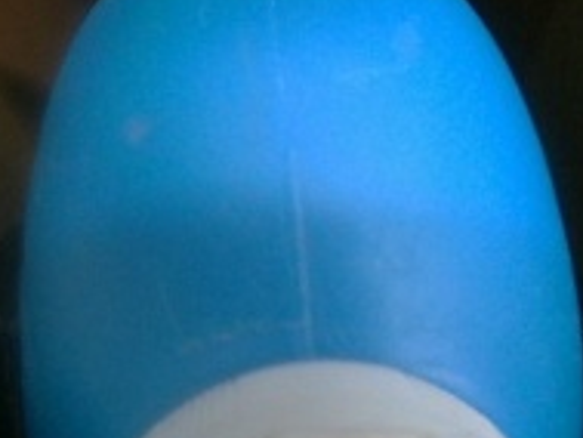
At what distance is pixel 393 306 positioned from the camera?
2.76 inches

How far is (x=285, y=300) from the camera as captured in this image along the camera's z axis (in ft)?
0.23

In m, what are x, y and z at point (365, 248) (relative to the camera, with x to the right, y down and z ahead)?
(0.007, 0.003, 0.070)

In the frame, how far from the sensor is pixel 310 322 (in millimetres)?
69

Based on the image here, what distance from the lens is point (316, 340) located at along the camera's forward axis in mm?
68

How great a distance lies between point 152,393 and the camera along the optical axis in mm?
68

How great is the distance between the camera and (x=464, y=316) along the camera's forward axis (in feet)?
0.24

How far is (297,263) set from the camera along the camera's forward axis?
6.9 cm

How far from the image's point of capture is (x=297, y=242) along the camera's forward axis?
0.226ft

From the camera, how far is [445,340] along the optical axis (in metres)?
0.07
